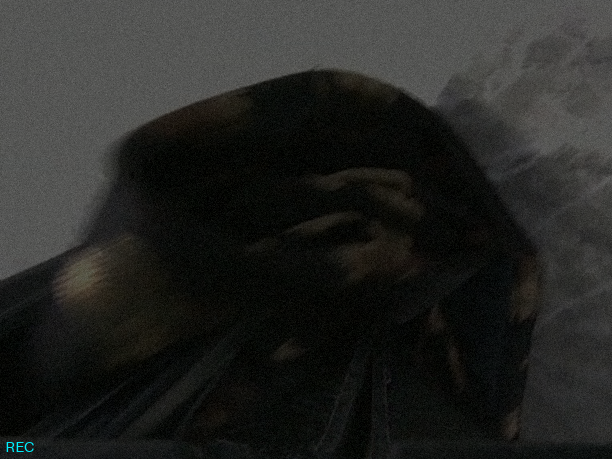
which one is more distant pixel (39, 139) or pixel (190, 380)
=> pixel (39, 139)
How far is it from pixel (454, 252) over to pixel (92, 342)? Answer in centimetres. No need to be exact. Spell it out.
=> seven centimetres
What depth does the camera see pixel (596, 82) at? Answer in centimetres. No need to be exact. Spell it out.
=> thirteen centimetres
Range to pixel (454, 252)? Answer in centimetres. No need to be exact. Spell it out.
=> thirteen centimetres
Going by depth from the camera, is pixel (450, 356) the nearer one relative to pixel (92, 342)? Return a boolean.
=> false
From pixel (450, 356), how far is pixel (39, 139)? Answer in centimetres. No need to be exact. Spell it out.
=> twenty-four centimetres
